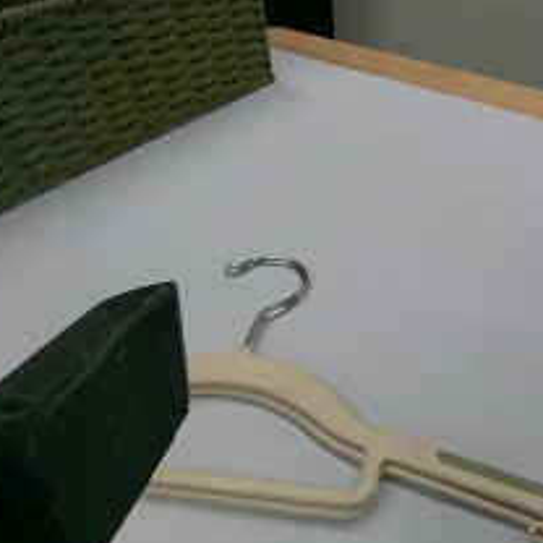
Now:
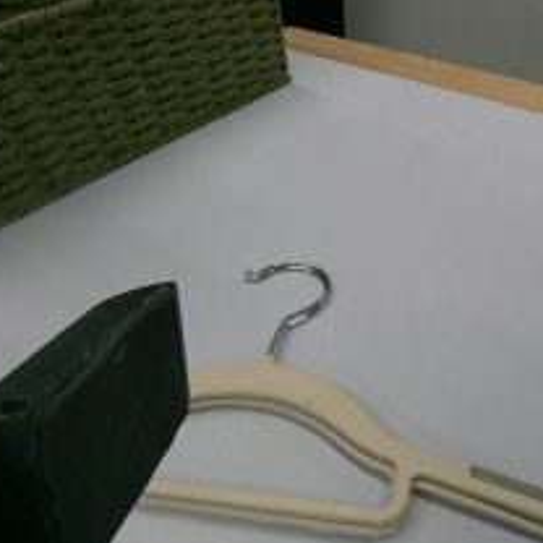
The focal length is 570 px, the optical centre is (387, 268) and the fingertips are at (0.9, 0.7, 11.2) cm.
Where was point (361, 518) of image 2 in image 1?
[331, 501]
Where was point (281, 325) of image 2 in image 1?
[259, 317]
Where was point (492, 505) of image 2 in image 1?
[458, 488]
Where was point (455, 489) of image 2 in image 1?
[423, 473]
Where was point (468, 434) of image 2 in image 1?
[445, 425]
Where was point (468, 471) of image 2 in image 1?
[436, 456]
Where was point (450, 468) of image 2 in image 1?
[419, 453]
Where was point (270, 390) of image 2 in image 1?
[246, 379]
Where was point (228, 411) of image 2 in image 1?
[205, 400]
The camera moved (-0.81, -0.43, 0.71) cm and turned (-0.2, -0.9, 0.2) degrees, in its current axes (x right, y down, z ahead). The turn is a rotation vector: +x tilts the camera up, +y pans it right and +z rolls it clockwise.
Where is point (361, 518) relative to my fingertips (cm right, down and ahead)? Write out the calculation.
In image 1: (331, 501)
Lens distortion: small
Without the rotation = (331, 501) rotated by (0.2, 0.9, -0.2) degrees = (341, 499)
Disparity in x = 341 - 361 = -20 px
Pixels from centre = 341 - 387 = -46 px
Depth = (focal length * move right - pixels from centre * move ahead) / disparity = (570 * (-0.81) - (-46) * 0.71) / (-20) = (-461.7 - (-32.66)) / (-20) = -429.04 / (-20) = 21.5 cm
Right of the camera = (x - centre x) * depth / focal length = (361 - 387) * 21.5 / 570 = -1.0 cm
Down from the camera = (y - centre y) * depth / focal length = (518 - 268) * 21.5 / 570 = 9.4 cm
Offset = (right, down, depth) - fingertips = (-1.0, 9.4, 21.5) - (0.9, 0.7, 11.2) = (-1.9, 8.7, 10.3) cm
Would the fingertips close on that exact spot? no
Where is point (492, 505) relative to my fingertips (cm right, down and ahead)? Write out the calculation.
In image 1: (458, 488)
Lens distortion: small
Without the rotation = (458, 488) rotated by (0.2, 0.9, -0.2) degrees = (468, 486)
Disparity in x = 468 - 492 = -24 px
Pixels from centre = 468 - 387 = 81 px
Depth = (focal length * move right - pixels from centre * move ahead) / disparity = (570 * (-0.81) - 81 * 0.71) / (-24) = (-461.7 - 57.51) / (-24) = -519.21 / (-24) = 21.6 cm
Right of the camera = (x - centre x) * depth / focal length = (492 - 387) * 21.6 / 570 = 4.0 cm
Down from the camera = (y - centre y) * depth / focal length = (505 - 268) * 21.6 / 570 = 9.0 cm
Offset = (right, down, depth) - fingertips = (4.0, 9.0, 21.6) - (0.9, 0.7, 11.2) = (3.1, 8.3, 10.4) cm
Would the fingertips close on that exact spot? no
